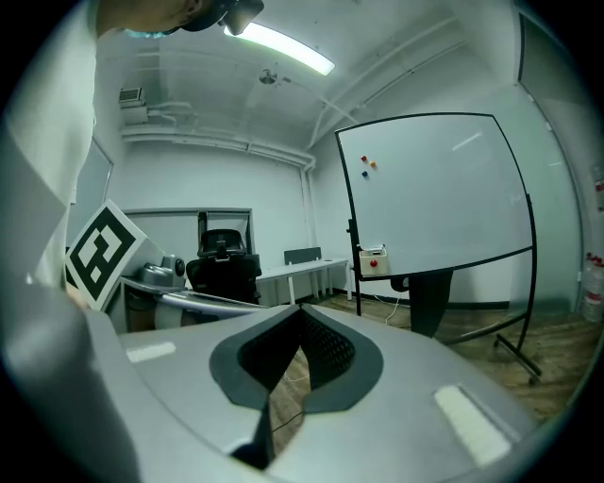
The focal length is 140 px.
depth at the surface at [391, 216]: 0.633 metres.
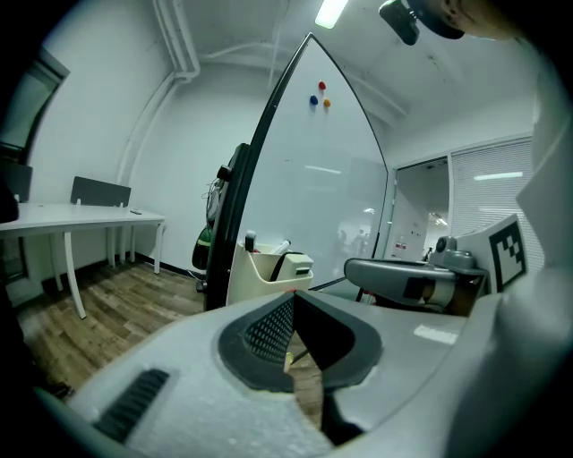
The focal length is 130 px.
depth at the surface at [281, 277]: 0.203 metres.
